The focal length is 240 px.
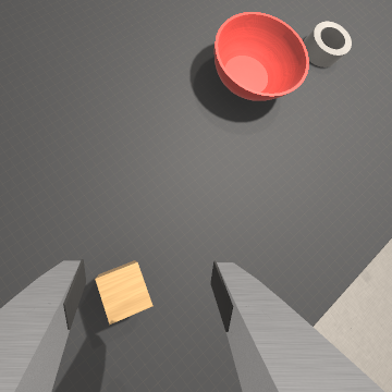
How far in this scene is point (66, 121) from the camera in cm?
22.3

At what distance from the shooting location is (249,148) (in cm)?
28.0

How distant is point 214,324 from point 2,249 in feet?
0.66

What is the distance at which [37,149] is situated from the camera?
0.21 meters

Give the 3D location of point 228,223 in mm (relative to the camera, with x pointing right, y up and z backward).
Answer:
(30, -28, -252)

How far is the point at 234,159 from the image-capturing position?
27.1 centimetres

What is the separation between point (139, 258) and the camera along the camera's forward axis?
0.22 meters

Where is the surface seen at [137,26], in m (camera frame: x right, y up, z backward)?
(-0.069, 0.199, -0.273)

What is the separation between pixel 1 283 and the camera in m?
0.17

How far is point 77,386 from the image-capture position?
18.0 cm

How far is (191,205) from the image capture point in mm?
244

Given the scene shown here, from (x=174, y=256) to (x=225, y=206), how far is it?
0.07 meters

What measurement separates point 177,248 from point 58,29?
10.72 inches
